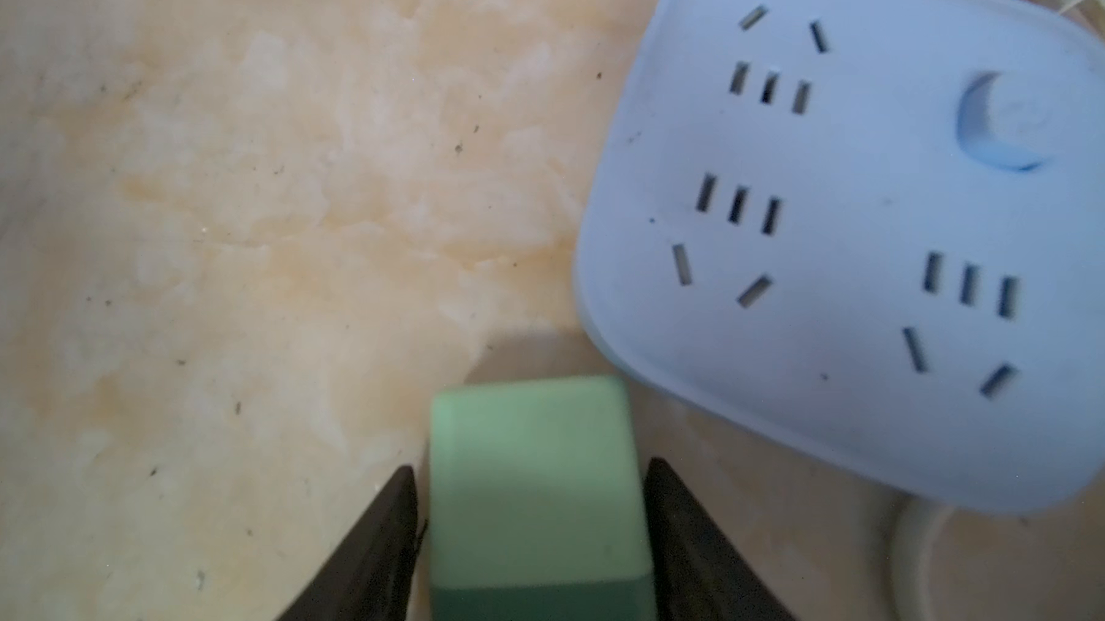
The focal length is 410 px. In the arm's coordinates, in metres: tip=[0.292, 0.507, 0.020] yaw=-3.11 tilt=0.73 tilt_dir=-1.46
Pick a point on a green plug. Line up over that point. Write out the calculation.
Green plug: pixel (537, 509)
Going straight down, the gripper lands at: (520, 491)
Gap right in the picture ≈ 0.004 m
Gap up in the picture ≈ 0.002 m
Picture right, in the arm's axes = (cos(yaw), sin(yaw)) = (cos(-3.11), sin(-3.11)) = (-1.000, -0.032)
Picture up, in the arm's axes = (-sin(yaw), cos(yaw)) = (0.032, -1.000)
Move = gap right × picture right + gap up × picture up = 0.004 × (-1.000, -0.032) + 0.002 × (0.032, -1.000) = (-0.004, -0.002) m
Target = tip + move = (0.292, 0.507) + (-0.004, -0.002) = (0.288, 0.505) m
Length of the move = √((-0.004)² + (-0.002)²) = 0.004 m
Lined up before moving (within 0.02 m)? 0.004 < 0.02, so yes
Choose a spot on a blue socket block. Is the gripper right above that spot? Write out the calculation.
Blue socket block: pixel (852, 217)
Going straight down, the gripper lands at: (520, 491)
Gap right in the picture ≈ 0.065 m
Gap up in the picture ≈ 0.050 m
Picture right, in the arm's axes = (cos(yaw), sin(yaw)) = (cos(-3.11), sin(-3.11)) = (-1.000, -0.032)
Picture up, in the arm's axes = (-sin(yaw), cos(yaw)) = (0.032, -1.000)
Move = gap right × picture right + gap up × picture up = 0.065 × (-1.000, -0.032) + 0.050 × (0.032, -1.000) = (-0.063, -0.052) m
Target = tip + move = (0.292, 0.507) + (-0.063, -0.052) = (0.229, 0.455) m
Length of the move = √((-0.063)² + (-0.052)²) = 0.082 m
Lined up (within 0.02 m)? 0.082 ≥ 0.02, so no
